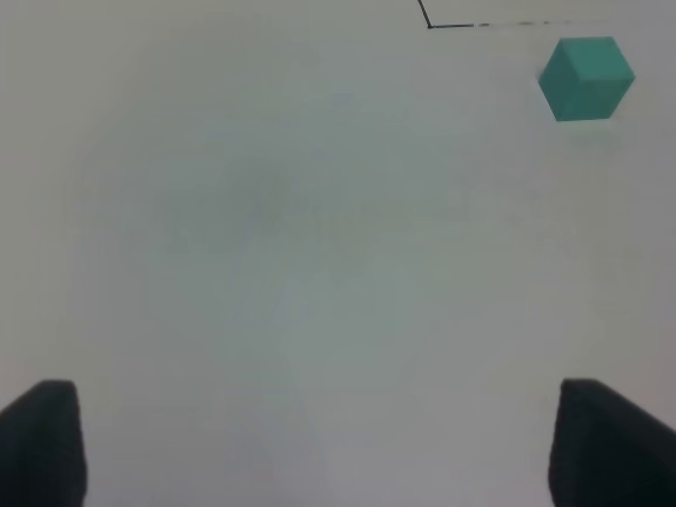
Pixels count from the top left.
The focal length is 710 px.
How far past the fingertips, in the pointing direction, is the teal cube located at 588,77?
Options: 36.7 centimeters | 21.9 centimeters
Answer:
36.7 centimeters
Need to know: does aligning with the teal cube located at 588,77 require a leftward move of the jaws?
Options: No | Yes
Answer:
No
